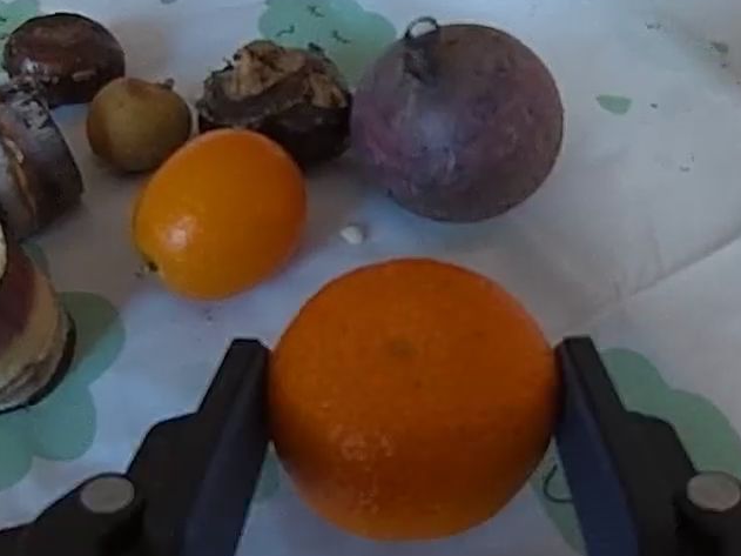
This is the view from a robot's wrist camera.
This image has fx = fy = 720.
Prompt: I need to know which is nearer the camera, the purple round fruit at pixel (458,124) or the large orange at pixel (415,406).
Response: the large orange

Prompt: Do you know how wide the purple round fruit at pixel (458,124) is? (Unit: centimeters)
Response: about 5.0cm

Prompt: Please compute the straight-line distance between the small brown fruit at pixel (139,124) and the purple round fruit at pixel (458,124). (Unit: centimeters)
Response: about 8.5cm

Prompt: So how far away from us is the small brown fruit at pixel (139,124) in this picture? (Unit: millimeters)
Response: about 178mm

